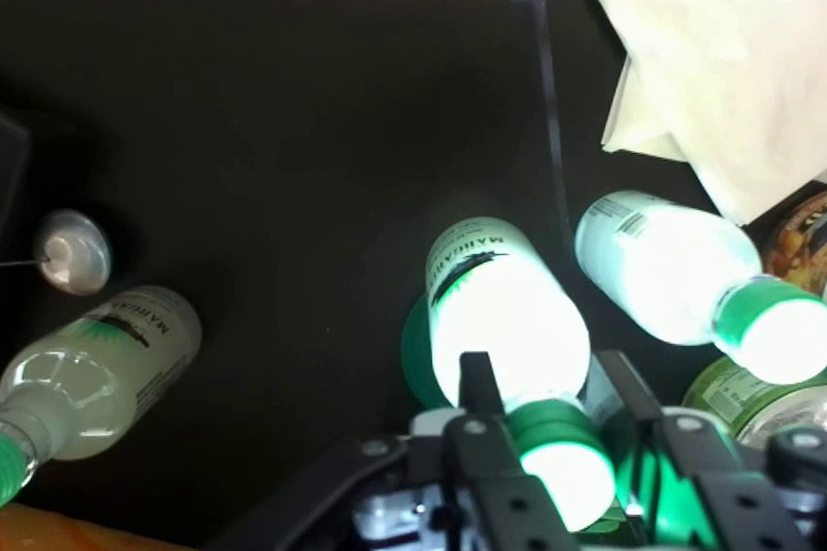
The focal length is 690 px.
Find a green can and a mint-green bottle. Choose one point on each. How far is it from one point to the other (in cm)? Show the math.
Green can: pixel (758, 407), depth: about 30.7 cm
Mint-green bottle: pixel (90, 374), depth: about 25.4 cm
Offset across the image: about 27.1 cm
Depth offset = 30.7 - 25.4 = 5.3 cm
Distance = sqrt(offset across the image^2 + depth offset^2) = sqrt(27.1^2 + 5.3^2) = 27.6 cm
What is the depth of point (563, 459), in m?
0.143
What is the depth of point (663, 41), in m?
0.308
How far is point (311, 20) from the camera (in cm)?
31.5
